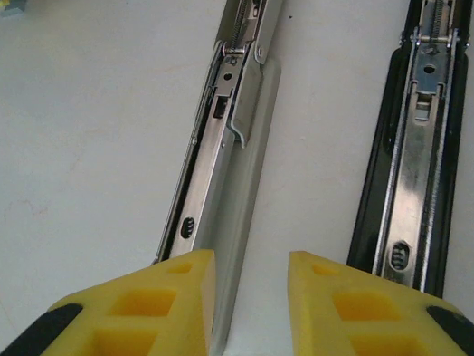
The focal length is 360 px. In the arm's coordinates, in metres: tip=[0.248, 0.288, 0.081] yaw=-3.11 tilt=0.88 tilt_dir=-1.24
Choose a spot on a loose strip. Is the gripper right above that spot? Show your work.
Loose strip: at (15, 6)
Spot straight below the gripper: (302, 270)
Offset right in the picture ≈ -0.232 m
Offset up in the picture ≈ 0.204 m
Picture right, in the arm's axes = (cos(yaw), sin(yaw)) = (cos(-3.11), sin(-3.11)) = (-1.000, -0.032)
Picture up, in the arm's axes = (-sin(yaw), cos(yaw)) = (0.032, -1.000)
Move = offset right · picture right + offset up · picture up = -0.232 · (-1.000, -0.032) + 0.204 · (0.032, -1.000) = (0.239, -0.197) m
Target = tip + move = (0.248, 0.288) + (0.239, -0.197) = (0.487, 0.091) m
Distance to move = √(0.239² + (-0.197)²) = 0.310 m
Lined up (within 0.02 m)? 0.310 ≥ 0.02, so no
